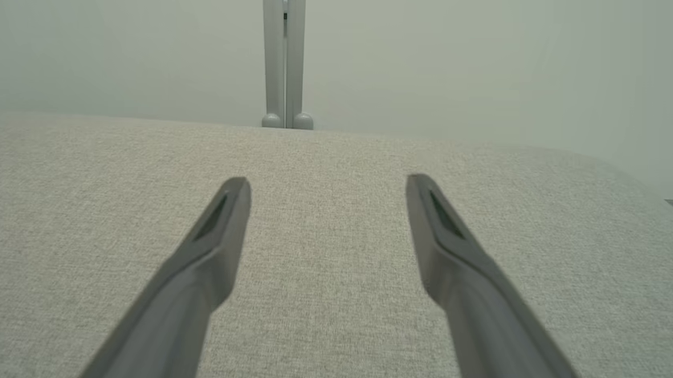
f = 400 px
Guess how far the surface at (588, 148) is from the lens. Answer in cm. 84.3 cm
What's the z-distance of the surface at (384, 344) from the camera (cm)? 22.2 cm
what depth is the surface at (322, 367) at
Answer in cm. 20.9 cm
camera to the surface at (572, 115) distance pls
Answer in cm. 80.3 cm
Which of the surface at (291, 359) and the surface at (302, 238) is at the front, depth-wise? The surface at (291, 359)
